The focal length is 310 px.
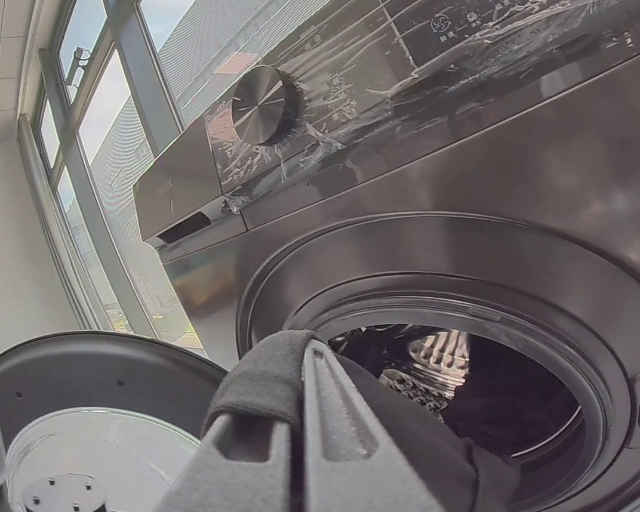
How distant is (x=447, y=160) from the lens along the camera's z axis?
0.169 metres

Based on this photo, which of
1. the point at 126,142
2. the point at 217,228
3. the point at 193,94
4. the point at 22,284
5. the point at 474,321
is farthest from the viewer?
the point at 22,284

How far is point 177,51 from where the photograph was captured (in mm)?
1114

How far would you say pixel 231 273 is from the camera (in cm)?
32.4

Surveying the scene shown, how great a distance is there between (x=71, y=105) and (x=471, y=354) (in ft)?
9.750

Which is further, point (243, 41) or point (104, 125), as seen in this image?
point (104, 125)

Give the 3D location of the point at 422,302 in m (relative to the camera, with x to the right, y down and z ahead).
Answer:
(0.075, 0.036, 0.228)

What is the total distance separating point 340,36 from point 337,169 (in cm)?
9.0

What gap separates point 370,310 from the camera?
254mm

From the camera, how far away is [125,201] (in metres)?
1.872

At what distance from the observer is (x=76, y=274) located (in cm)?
291.3

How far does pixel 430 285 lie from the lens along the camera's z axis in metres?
0.224

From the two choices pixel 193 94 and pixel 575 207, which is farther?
pixel 193 94

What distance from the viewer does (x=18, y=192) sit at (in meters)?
2.693

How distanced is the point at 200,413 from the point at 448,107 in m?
0.390

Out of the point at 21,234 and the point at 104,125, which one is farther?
the point at 21,234

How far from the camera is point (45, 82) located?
6.096 ft

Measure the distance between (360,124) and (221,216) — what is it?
17.2 centimetres

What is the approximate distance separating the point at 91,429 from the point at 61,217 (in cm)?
379.9

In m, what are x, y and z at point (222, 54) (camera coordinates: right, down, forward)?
(-0.372, -0.765, 0.985)

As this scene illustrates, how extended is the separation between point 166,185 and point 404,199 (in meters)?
0.271

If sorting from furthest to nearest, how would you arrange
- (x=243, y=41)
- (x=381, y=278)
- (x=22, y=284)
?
1. (x=22, y=284)
2. (x=243, y=41)
3. (x=381, y=278)

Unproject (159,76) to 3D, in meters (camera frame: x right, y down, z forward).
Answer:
(-0.775, -0.835, 1.189)
